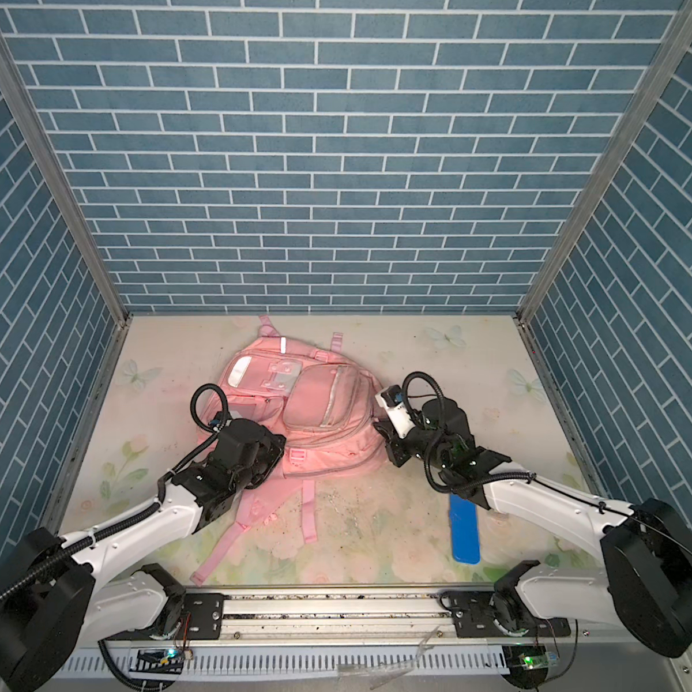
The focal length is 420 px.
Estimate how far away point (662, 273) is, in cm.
79.9
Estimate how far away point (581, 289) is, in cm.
102.6
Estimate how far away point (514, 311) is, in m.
1.284
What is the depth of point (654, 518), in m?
0.451
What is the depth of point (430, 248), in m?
1.101
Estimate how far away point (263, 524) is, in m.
0.850
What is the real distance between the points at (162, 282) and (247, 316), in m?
0.254
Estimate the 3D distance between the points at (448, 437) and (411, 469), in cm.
29.2
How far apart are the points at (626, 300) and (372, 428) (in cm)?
59.2
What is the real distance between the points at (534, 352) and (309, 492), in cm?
78.2
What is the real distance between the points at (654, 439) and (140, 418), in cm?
108.4
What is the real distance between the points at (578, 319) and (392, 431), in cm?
61.7
